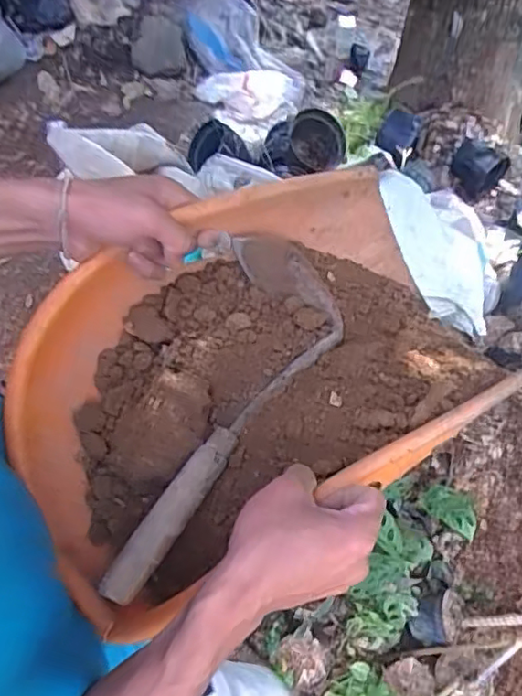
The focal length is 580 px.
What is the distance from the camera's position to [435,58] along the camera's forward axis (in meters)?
2.190

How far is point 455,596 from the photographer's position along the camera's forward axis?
1.243 metres

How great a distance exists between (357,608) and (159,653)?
3.536 feet

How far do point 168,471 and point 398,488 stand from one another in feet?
2.930

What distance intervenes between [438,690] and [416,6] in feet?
6.753

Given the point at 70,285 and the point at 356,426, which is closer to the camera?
the point at 356,426

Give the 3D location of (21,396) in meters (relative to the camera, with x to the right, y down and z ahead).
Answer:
(-0.202, 0.046, 0.508)

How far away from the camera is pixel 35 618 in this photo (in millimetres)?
341

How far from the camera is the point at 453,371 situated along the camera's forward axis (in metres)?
0.500

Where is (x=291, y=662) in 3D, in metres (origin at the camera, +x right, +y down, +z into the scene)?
(0.066, 0.700, 1.173)

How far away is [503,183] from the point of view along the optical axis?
209.5cm

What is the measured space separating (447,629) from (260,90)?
7.335ft

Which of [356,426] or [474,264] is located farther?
[474,264]

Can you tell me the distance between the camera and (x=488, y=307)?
5.681ft

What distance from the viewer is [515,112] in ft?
7.799

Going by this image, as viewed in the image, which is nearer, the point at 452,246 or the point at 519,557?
the point at 519,557

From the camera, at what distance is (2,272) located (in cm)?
200.7

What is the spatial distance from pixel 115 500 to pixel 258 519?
0.712ft

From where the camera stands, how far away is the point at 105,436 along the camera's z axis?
1.804 feet

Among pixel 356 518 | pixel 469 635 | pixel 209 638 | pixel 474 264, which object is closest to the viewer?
pixel 209 638

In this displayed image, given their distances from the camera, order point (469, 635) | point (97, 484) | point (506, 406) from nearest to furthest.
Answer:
point (97, 484) → point (469, 635) → point (506, 406)

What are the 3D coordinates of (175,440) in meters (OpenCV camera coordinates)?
(-0.073, 0.083, 0.498)

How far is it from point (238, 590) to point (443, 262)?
4.878 ft
